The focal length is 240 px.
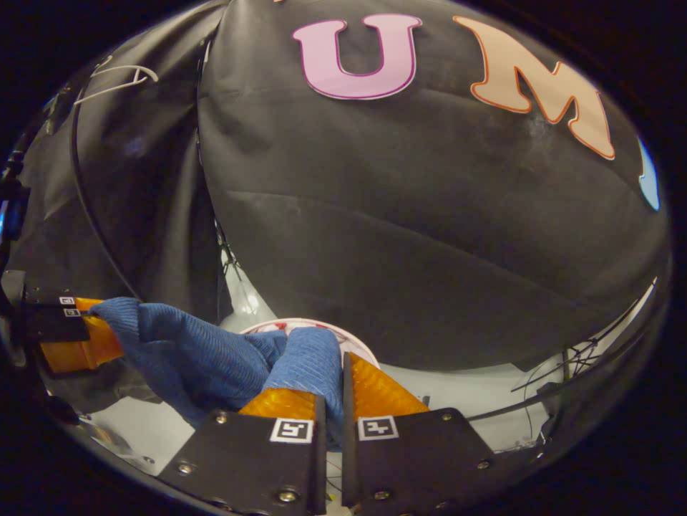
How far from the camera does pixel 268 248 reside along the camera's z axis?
63.0 centimetres

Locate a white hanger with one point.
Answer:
[115,78]

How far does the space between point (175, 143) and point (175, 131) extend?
0.044 m

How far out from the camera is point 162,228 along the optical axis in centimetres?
49.4

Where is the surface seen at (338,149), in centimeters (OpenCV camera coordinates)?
(-0.7, -25.0, 41.7)

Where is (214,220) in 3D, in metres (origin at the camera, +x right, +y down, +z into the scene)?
(-0.414, -0.141, 0.644)

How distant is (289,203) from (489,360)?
798 mm

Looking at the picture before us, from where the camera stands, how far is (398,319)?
596 millimetres

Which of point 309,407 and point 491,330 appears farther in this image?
point 491,330

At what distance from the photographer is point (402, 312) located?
57.7 cm

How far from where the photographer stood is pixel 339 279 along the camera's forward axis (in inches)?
23.29

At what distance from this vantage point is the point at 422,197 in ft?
1.335

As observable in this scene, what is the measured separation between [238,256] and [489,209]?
72.2 cm

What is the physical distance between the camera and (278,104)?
0.401 m

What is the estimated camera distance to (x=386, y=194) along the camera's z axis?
1.418ft

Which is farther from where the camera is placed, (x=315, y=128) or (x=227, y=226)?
(x=227, y=226)

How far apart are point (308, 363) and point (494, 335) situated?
618 millimetres

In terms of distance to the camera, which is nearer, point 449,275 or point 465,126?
point 465,126
